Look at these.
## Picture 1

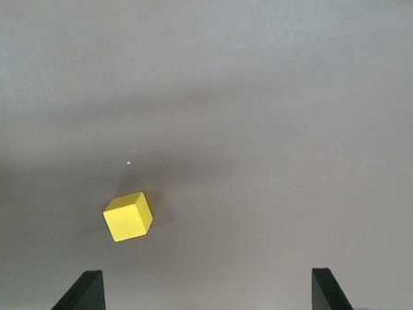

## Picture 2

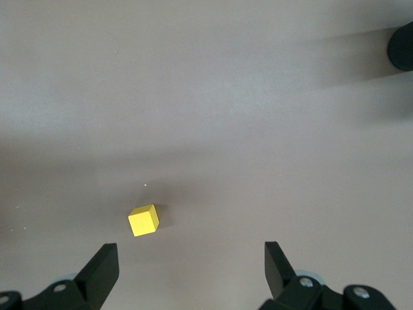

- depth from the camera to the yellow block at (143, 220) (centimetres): 53.1
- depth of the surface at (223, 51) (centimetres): 53.0
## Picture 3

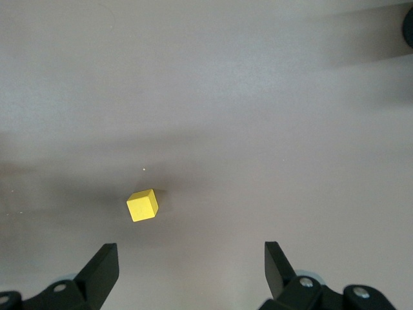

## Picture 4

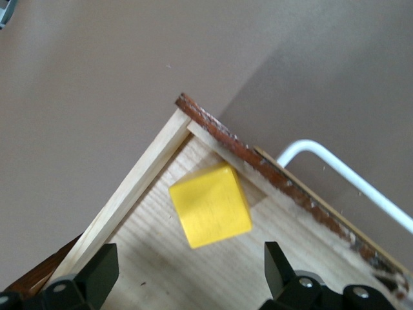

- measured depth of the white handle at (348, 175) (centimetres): 18.1
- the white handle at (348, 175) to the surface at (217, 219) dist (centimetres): 10.1
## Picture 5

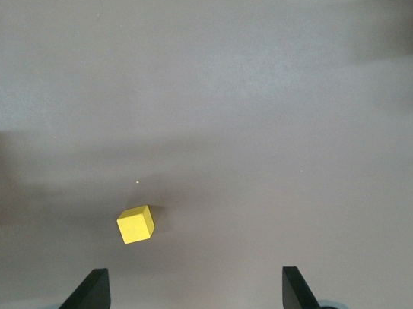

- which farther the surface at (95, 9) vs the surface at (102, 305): surface at (95, 9)
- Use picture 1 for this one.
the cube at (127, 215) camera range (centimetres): 50.1
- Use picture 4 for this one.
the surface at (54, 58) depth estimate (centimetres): 34.9
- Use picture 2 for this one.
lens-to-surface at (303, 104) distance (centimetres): 54.5
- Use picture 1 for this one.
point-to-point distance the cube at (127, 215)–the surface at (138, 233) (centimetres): 3.1
